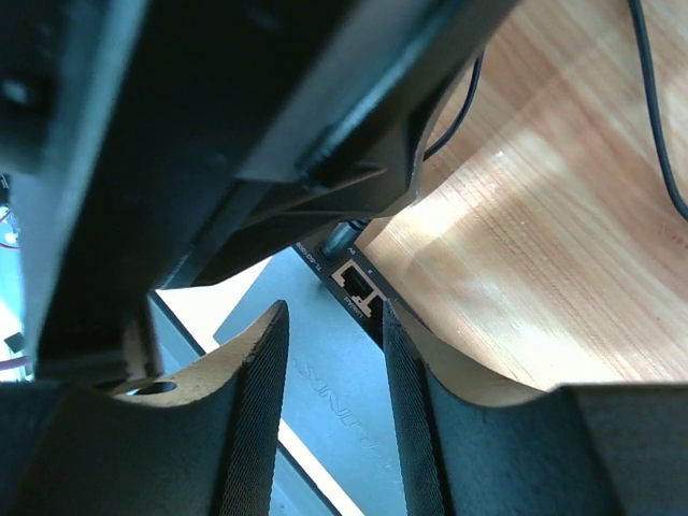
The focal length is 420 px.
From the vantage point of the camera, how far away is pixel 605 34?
9.0 centimetres

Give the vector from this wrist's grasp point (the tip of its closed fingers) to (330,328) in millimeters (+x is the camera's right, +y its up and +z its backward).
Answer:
(-2, -7, -7)

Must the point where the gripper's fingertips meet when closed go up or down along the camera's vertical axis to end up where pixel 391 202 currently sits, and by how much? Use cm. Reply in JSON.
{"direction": "up", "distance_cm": 3.5}

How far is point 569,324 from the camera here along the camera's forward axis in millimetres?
126

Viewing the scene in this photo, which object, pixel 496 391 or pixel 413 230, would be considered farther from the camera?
pixel 413 230

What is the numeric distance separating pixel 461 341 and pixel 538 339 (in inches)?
1.09

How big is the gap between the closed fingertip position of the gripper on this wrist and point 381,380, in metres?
0.031

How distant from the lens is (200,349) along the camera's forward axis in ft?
0.980

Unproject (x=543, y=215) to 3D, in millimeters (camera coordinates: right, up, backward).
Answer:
(57, 11, -116)

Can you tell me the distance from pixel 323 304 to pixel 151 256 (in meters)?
0.110

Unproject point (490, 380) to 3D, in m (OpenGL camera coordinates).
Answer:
(0.030, -0.025, -0.082)

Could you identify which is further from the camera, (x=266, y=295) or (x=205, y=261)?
(x=266, y=295)

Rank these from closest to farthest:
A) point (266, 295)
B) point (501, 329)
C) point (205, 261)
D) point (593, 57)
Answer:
1. point (205, 261)
2. point (593, 57)
3. point (501, 329)
4. point (266, 295)

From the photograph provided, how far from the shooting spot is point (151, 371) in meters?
0.059

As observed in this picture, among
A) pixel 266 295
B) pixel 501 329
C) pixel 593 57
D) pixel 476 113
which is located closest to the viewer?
pixel 593 57

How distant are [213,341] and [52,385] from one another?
0.257 meters

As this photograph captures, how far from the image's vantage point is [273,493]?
1.111ft

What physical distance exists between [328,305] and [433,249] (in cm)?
4.2

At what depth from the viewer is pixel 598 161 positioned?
0.335ft

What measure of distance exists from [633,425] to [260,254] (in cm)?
7.6

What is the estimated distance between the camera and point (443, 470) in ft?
0.209

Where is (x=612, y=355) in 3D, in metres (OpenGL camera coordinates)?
(0.081, -0.029, -0.122)

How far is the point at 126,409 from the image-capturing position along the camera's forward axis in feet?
0.136

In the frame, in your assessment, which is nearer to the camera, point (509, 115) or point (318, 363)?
point (509, 115)

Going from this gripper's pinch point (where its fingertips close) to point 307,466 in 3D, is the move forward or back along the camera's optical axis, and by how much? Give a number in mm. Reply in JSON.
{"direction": "forward", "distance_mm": 136}

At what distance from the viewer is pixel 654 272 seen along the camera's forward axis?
106 mm

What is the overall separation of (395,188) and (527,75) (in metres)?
0.043
